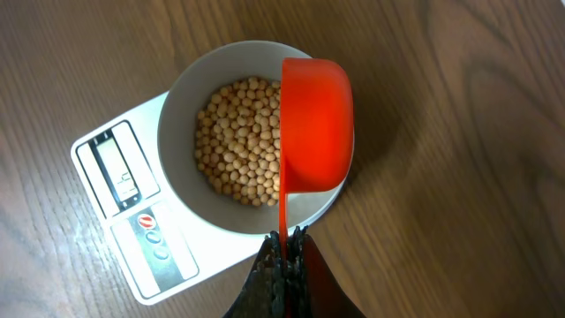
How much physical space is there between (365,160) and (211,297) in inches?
7.14

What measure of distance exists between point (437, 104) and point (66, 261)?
0.360 meters

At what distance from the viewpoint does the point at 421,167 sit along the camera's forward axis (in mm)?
257

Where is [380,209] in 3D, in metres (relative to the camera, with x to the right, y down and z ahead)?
(0.090, 0.046, 0.254)

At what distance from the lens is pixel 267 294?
6.4cm

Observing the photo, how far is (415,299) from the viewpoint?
248 millimetres

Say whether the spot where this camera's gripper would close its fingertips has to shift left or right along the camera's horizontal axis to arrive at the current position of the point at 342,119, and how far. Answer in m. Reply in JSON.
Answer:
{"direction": "right", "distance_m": 0.025}

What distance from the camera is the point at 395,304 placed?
0.248 meters

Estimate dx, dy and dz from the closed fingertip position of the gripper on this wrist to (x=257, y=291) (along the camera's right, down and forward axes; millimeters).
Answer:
(-5, -4, -29)

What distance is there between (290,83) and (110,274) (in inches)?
9.56

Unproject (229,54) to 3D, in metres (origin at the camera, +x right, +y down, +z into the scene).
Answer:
(-0.032, -0.066, 0.183)

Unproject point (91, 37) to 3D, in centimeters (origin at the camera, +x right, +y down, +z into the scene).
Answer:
(-17.5, -11.2, 26.4)

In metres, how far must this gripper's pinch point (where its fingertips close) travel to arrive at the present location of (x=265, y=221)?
0.092

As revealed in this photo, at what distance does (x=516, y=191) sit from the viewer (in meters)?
0.256

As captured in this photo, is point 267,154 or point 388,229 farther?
point 388,229

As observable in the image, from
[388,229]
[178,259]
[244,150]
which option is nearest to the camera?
[244,150]

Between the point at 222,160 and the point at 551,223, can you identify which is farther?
the point at 551,223

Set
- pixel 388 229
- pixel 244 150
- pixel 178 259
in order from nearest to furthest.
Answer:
pixel 244 150 < pixel 178 259 < pixel 388 229

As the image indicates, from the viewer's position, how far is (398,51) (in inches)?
10.40

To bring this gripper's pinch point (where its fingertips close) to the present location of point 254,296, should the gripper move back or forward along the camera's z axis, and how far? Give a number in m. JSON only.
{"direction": "back", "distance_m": 0.031}

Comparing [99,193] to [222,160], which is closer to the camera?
[222,160]

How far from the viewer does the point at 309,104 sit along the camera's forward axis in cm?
11.1

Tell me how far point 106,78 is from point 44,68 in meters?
0.059

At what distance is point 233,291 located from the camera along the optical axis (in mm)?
248

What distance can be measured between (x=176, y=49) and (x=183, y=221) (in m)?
0.155

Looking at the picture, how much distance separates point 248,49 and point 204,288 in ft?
0.654

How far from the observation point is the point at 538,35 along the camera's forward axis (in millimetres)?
266
